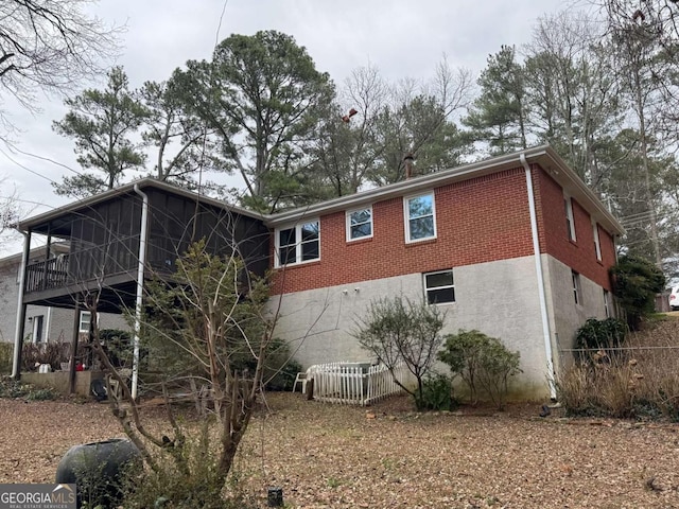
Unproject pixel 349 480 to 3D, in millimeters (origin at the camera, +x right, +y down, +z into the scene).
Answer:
(105, 2366, 5250)

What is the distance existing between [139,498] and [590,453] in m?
5.40

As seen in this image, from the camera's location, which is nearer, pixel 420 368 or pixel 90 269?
pixel 420 368

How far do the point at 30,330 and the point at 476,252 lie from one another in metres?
19.8

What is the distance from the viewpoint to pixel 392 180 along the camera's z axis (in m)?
24.6

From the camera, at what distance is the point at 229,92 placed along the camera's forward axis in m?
22.1

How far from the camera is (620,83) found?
474cm

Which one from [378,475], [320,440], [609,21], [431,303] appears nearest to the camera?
[609,21]

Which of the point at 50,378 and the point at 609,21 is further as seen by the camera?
the point at 50,378

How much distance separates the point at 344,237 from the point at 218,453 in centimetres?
1084

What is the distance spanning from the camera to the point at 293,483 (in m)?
5.18

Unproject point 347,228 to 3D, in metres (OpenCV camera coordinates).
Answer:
(0.23, -0.76, 14.70)

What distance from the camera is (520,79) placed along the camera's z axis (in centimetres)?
2475

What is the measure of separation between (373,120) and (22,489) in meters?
24.1

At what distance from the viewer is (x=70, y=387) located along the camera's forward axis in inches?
541

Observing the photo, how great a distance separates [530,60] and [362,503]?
79.0 ft

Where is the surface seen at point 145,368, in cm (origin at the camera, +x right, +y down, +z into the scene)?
(-376, 221, 975)

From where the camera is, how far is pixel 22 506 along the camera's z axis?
12.9 ft

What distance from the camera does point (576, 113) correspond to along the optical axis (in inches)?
938

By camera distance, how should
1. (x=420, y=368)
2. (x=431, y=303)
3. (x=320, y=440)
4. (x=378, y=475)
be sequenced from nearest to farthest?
(x=378, y=475) → (x=320, y=440) → (x=420, y=368) → (x=431, y=303)

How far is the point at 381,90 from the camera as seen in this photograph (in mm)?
26484

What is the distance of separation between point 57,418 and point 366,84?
849 inches

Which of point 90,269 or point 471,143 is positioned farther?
point 471,143
